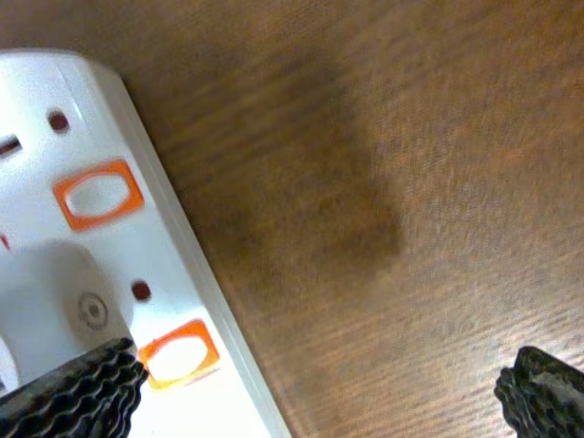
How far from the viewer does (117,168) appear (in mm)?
123

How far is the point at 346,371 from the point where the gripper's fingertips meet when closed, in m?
0.05

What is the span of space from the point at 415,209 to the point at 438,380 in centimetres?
6.2

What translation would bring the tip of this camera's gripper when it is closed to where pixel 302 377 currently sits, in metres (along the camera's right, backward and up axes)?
(-0.004, -0.050, -0.024)

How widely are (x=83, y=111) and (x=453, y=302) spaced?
0.13 meters

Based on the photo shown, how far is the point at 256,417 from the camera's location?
12.9cm

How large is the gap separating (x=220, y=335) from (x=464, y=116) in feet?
0.35

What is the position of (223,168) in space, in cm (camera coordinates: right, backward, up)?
(-2.4, -14.1, 1.8)

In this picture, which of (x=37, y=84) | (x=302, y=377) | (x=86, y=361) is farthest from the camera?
(x=302, y=377)

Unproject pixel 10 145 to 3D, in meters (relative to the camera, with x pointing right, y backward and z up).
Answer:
(-0.083, -0.123, 0.022)

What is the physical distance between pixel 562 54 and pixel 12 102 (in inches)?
6.74

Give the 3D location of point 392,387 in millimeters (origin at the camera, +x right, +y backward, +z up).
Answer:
(37, -140, -61)

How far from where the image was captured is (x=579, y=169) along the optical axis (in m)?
0.12

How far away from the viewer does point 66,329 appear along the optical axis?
0.09 metres

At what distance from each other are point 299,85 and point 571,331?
0.419 ft

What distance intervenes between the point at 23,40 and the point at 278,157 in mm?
102

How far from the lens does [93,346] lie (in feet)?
0.32

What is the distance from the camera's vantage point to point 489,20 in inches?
4.88

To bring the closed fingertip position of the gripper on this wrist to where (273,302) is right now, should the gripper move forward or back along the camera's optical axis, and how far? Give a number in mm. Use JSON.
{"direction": "forward", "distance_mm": 49}

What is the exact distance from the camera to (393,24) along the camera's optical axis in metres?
0.13

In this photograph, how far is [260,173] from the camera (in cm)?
13.9

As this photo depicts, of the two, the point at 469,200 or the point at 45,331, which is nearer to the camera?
the point at 45,331

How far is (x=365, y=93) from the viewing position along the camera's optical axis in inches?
5.18

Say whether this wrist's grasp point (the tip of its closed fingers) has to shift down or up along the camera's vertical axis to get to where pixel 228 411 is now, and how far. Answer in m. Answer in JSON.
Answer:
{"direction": "down", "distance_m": 0.026}

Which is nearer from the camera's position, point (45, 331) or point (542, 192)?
point (45, 331)

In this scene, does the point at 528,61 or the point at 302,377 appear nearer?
the point at 528,61

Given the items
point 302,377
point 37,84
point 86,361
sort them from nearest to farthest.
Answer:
point 86,361 → point 37,84 → point 302,377
